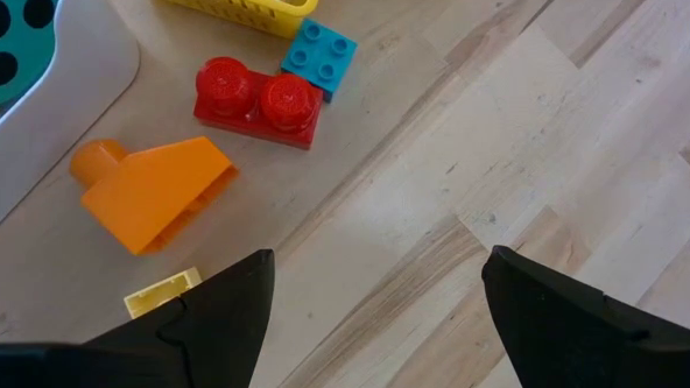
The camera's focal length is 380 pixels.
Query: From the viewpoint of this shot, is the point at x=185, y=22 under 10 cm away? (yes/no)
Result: no
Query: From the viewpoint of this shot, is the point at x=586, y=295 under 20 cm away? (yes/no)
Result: yes
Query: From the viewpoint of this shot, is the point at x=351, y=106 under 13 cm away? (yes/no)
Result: no
